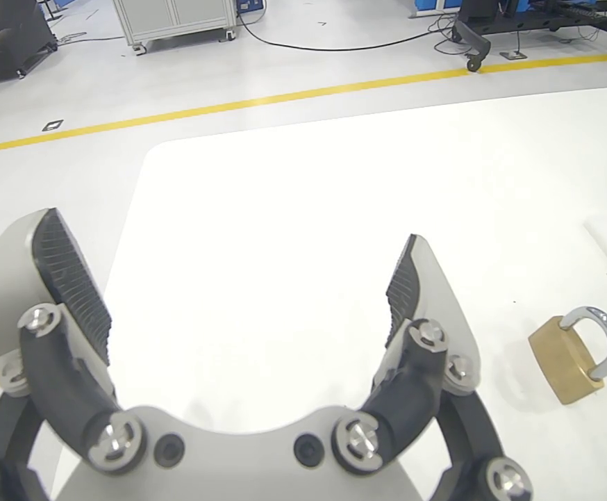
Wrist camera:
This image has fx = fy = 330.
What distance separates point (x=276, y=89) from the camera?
200.2 cm
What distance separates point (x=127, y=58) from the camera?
261.1 cm
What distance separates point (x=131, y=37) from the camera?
251.9 cm
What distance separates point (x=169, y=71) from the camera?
233.3 cm
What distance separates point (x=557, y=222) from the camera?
32.2 cm
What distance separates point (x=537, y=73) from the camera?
190.8 cm
